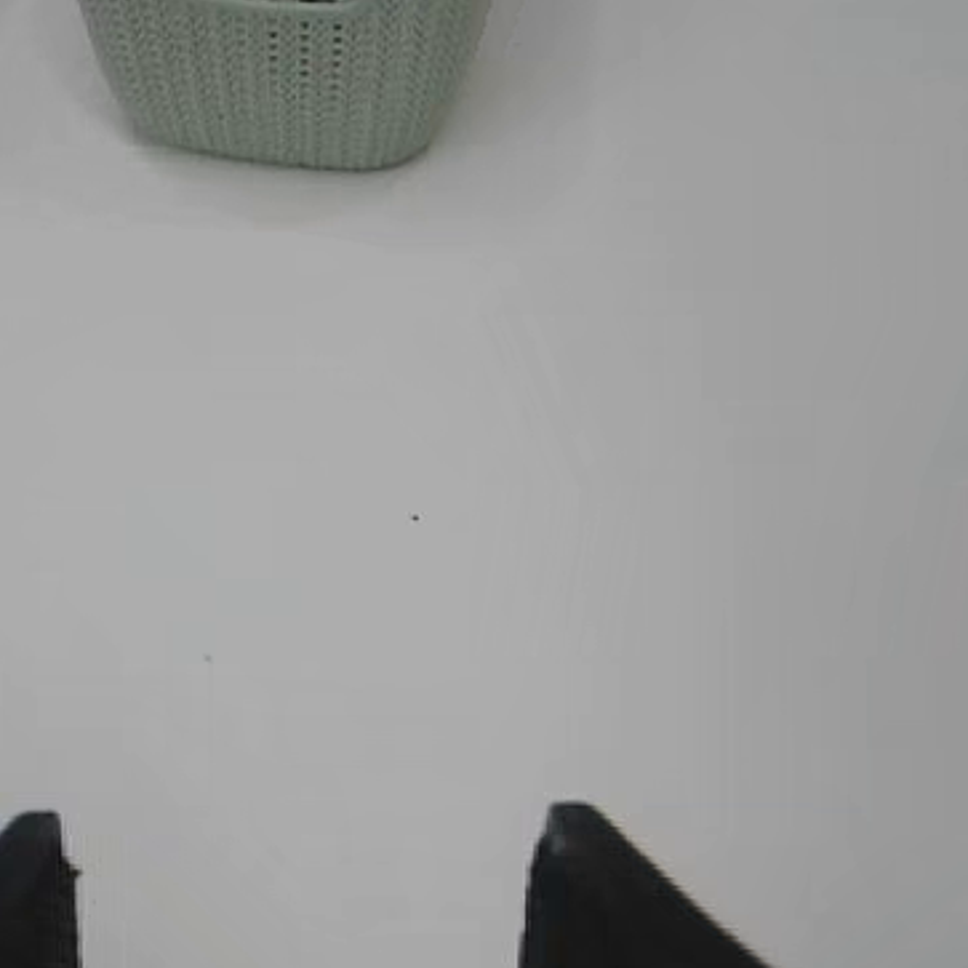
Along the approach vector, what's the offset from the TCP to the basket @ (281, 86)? Estimated 37.3 cm.
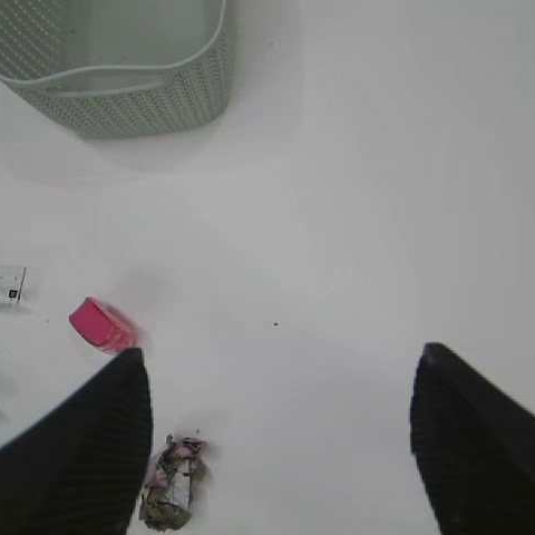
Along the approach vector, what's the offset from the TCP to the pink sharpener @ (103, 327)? Estimated 18.2 cm.
